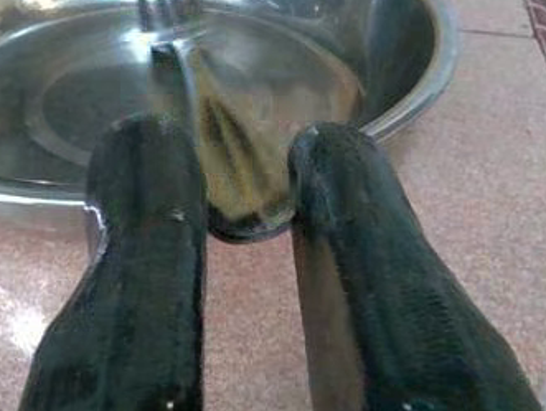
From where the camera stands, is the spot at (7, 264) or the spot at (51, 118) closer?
spot at (7, 264)
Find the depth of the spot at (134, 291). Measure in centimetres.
6.5
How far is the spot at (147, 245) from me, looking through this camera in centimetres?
7.1
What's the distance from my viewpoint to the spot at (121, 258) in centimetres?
7.0
